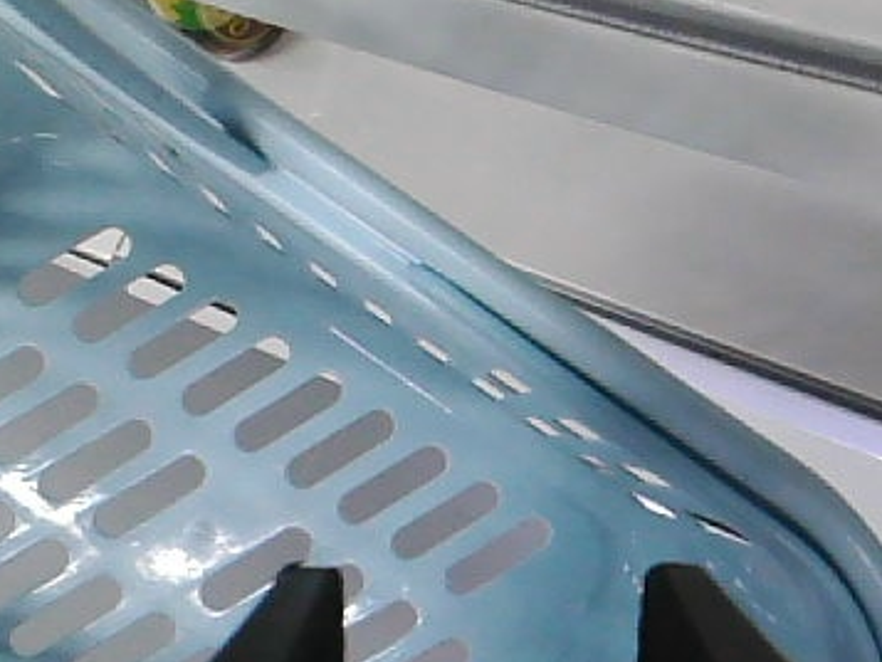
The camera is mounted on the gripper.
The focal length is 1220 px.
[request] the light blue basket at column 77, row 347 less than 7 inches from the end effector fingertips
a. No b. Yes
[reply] a
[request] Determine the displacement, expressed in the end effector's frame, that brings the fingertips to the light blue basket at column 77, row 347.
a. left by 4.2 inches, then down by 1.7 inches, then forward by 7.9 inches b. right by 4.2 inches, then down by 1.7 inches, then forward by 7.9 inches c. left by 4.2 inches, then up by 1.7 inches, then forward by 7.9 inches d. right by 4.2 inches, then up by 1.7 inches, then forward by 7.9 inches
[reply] a
